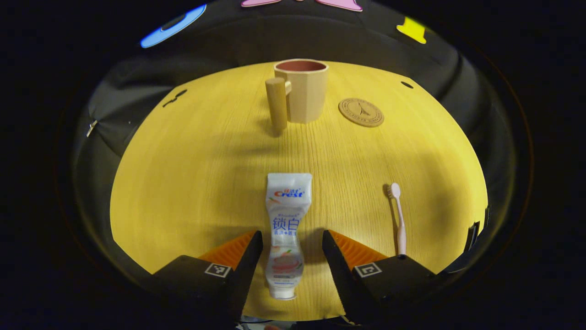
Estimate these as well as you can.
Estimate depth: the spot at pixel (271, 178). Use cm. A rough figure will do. About 17 cm
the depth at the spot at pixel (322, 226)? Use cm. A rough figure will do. About 16 cm
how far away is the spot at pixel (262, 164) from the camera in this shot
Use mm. About 199 mm
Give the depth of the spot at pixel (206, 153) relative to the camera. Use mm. About 213 mm
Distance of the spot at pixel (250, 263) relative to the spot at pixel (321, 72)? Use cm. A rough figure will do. About 25 cm
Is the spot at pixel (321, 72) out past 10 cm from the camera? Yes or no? Yes
